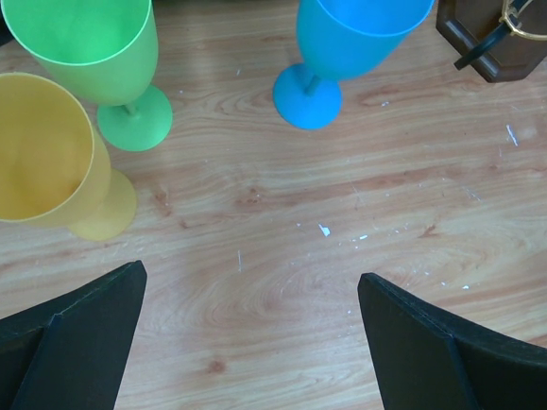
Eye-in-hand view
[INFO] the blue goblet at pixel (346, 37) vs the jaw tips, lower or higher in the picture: higher
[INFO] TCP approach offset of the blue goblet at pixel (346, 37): 16.8 centimeters
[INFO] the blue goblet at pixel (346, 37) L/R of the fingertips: right
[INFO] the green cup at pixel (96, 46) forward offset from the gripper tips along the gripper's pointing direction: 21.4 centimeters
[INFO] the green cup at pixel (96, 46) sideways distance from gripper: left by 12.8 centimeters
